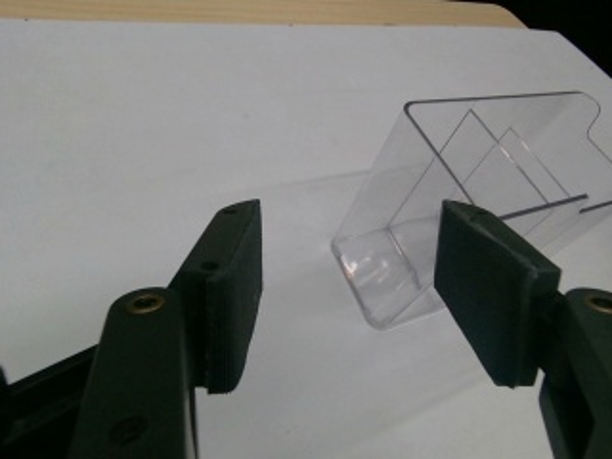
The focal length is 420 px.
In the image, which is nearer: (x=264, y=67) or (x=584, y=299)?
(x=584, y=299)

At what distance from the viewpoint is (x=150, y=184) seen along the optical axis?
0.238 metres

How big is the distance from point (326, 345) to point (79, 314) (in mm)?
115

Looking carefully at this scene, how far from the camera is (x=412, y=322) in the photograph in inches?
9.03

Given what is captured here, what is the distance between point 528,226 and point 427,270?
1.72 inches

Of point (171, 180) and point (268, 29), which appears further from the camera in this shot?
point (268, 29)

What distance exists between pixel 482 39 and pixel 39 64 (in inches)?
16.95

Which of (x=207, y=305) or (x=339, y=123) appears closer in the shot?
(x=207, y=305)

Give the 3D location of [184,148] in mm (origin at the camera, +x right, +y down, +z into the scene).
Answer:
(-75, -50, 260)

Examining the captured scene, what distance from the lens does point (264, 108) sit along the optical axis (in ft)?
0.980

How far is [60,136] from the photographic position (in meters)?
0.241

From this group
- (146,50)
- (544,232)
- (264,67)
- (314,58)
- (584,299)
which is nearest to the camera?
(584,299)

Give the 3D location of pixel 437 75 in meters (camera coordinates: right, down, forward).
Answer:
(0.125, -0.146, 0.388)

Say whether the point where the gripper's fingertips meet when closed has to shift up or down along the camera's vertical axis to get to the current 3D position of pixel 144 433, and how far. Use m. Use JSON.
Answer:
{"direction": "down", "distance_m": 0.022}

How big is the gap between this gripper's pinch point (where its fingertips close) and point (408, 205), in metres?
0.072

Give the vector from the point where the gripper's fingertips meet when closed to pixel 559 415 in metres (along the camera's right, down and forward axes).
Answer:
(0.028, 0.029, -0.044)

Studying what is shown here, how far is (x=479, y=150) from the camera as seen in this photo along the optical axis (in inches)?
8.12

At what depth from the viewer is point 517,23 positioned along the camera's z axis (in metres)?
0.568

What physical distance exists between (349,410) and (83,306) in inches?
5.16

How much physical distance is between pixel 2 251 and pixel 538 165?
262 mm

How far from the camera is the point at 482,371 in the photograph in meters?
0.223

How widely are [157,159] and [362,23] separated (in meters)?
0.308

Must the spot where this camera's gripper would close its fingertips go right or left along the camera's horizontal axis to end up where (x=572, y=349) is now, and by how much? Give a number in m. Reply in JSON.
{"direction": "right", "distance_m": 0.029}

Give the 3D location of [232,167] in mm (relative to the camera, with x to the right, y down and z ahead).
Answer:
(-45, -39, 260)

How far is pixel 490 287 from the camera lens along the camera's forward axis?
8.7cm

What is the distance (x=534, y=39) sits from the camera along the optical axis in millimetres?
504

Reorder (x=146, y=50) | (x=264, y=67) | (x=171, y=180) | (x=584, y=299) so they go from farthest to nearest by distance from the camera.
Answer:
(x=264, y=67), (x=146, y=50), (x=171, y=180), (x=584, y=299)
